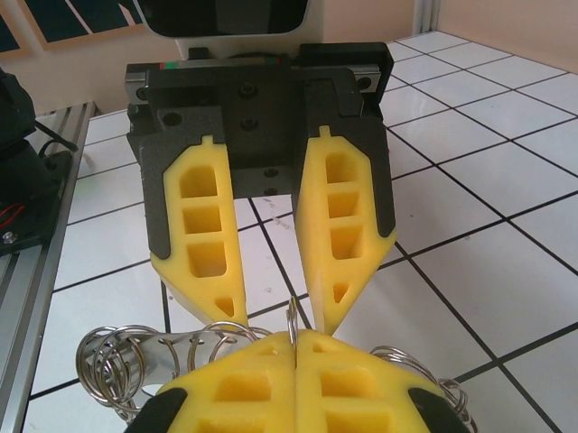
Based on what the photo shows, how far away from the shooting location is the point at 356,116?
119mm

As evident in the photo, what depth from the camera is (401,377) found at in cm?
6.6

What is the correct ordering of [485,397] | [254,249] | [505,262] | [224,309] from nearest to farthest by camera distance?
[224,309], [485,397], [505,262], [254,249]

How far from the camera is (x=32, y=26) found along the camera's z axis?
0.59 m

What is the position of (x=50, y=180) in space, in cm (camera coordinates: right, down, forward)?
(-29.4, -4.9, 43.5)

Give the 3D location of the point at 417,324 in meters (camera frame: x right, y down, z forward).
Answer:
(0.091, 0.073, 0.250)

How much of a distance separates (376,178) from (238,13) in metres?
0.06

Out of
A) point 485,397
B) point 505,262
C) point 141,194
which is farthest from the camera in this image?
point 141,194

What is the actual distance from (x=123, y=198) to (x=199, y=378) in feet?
1.30

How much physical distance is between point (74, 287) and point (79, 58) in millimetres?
506

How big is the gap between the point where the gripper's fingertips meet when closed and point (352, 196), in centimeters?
5.1

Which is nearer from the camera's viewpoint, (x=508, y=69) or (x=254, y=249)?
(x=254, y=249)

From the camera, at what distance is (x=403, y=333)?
0.25 meters

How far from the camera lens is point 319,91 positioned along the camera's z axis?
12.1 centimetres

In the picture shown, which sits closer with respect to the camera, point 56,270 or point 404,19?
point 56,270

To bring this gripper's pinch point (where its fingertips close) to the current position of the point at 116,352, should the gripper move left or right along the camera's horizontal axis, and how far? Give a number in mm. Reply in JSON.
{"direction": "left", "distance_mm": 54}

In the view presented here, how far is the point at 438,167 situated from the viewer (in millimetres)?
385

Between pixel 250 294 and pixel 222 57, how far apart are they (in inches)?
7.76

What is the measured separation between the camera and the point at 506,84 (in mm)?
509

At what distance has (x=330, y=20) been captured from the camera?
28.37 inches

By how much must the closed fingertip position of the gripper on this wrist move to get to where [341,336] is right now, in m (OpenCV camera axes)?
(0.035, 0.048, 0.158)

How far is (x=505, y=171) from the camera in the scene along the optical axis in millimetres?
363

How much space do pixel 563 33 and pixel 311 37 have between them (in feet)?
2.03

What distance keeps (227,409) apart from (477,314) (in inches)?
9.50

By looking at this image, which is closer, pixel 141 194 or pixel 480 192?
pixel 480 192

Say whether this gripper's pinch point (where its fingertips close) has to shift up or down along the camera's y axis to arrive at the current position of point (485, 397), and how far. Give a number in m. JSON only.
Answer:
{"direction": "down", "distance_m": 0.071}

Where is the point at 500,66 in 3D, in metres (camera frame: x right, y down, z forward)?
(0.336, -0.244, 0.559)
